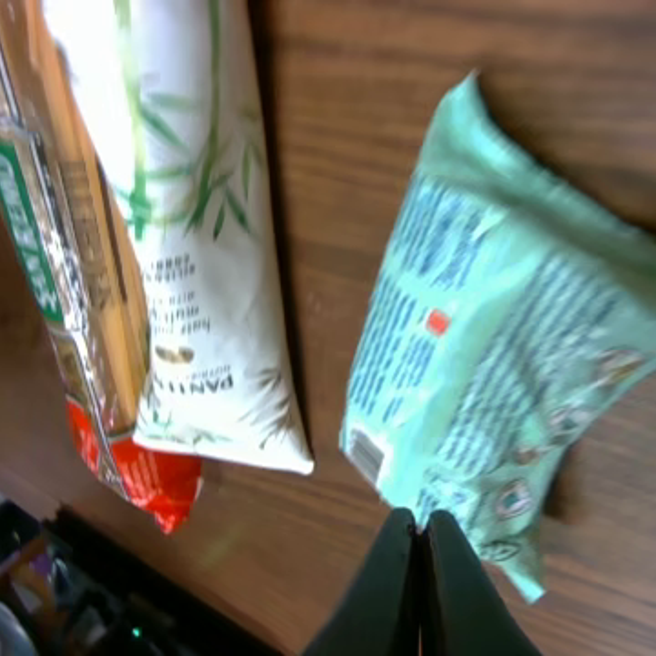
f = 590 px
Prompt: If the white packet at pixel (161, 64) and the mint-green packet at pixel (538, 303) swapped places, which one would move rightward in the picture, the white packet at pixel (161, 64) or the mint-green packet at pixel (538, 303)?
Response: The white packet

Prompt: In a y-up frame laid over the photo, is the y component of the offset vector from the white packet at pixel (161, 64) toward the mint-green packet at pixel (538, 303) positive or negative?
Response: Negative

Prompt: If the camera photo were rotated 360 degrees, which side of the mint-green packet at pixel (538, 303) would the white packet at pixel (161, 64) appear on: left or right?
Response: Left

